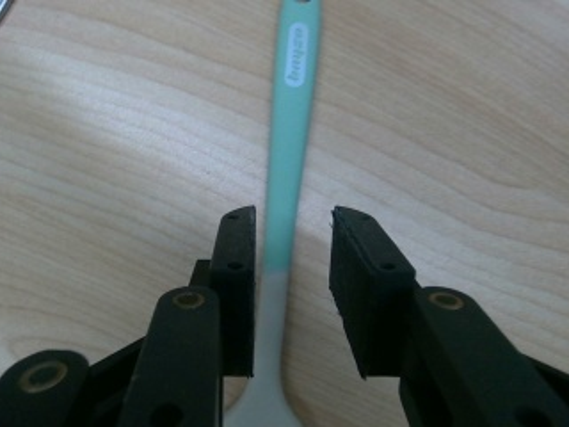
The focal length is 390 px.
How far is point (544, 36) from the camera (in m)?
0.147
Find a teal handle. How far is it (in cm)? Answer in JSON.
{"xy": [297, 36], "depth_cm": 14.4}
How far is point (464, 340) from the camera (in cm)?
6.0
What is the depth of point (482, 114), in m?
0.144
